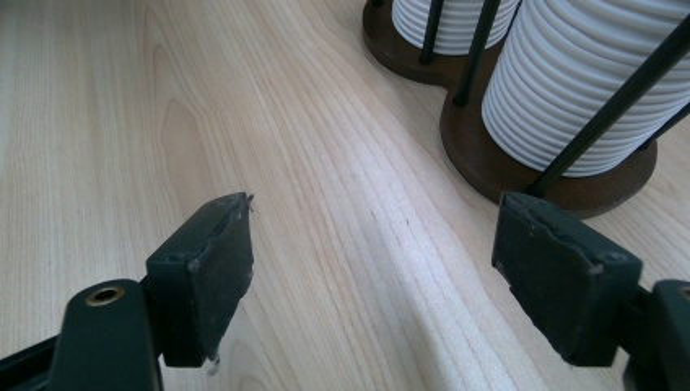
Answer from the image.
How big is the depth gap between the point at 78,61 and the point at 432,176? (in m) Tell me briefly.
Close to 0.062 m.
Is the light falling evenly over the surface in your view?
No, there is a brighter, shiny patch near the middle and right, while the upper left looks dimmer.
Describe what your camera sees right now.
Your two dark gripper fingers are open above a light wood-grain surface. In the upper right, stacks of white, ridged round items stand on a dark brown base with rounded edges, with thin dark rods around them. Nothing is held between your fingers.
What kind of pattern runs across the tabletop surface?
A pale wood grain
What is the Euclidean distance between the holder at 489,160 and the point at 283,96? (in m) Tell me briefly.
Approximately 0.128 m.
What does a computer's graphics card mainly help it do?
Render images and video
